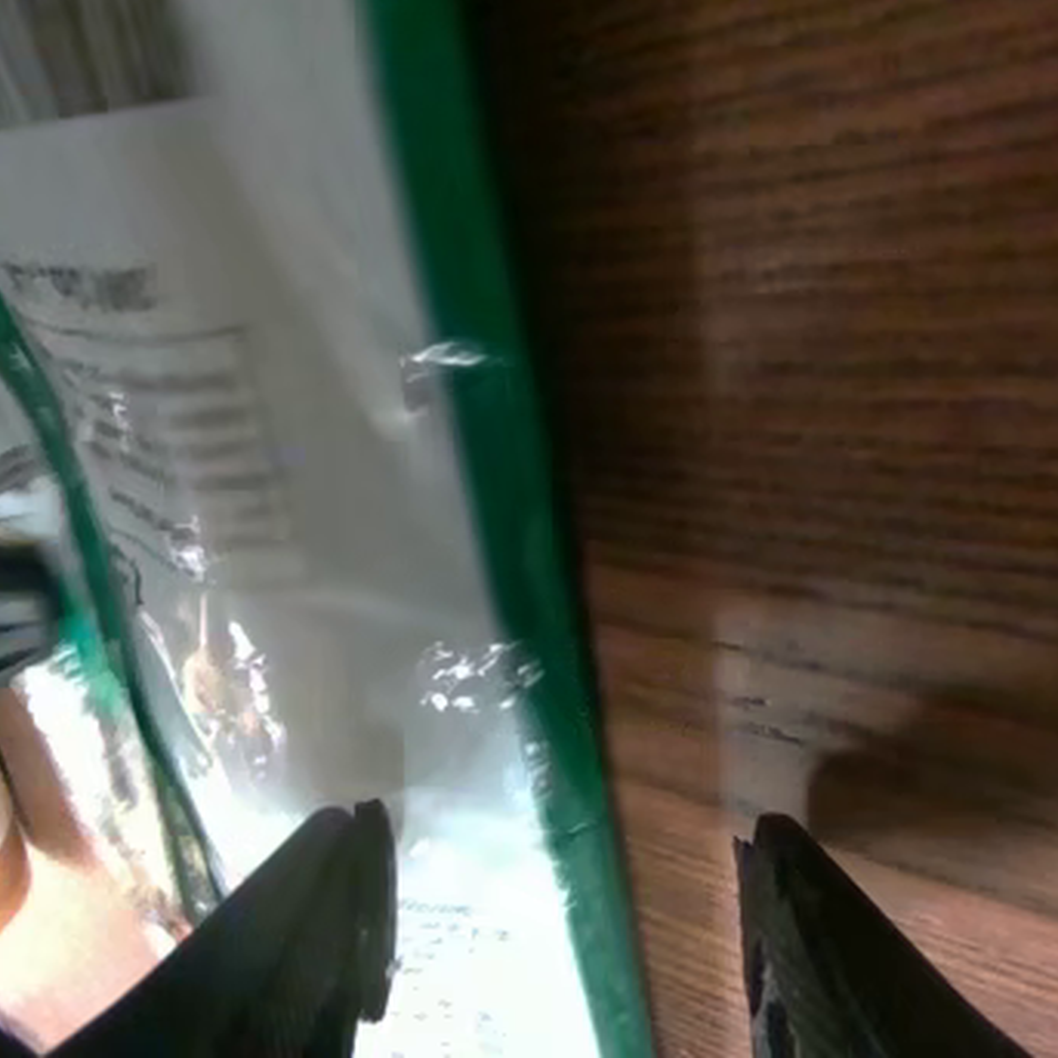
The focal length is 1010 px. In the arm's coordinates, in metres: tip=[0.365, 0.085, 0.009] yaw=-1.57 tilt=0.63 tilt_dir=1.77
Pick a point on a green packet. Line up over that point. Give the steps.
Green packet: pixel (152, 134)
Going straight down, the gripper lands at: (641, 752)
Offset right in the picture ~ -0.038 m
Offset up in the picture ~ 0.062 m
Picture right, in the arm's axes = (cos(yaw), sin(yaw)) = (cos(-1.57), sin(-1.57)) = (0.001, -1.000)
Picture up, in the arm's axes = (-sin(yaw), cos(yaw)) = (1.000, 0.001)
Move = offset right * picture right + offset up * picture up = -0.038 * (0.001, -1.000) + 0.062 * (1.000, 0.001) = (0.062, 0.038) m
New position = tip + move = (0.365, 0.085) + (0.062, 0.038) = (0.427, 0.123) m
Length of the move = sqrt(0.062**2 + 0.038**2) = 0.073 m
Lined up already (within 0.02 m)? 0.073 >= 0.02, so no
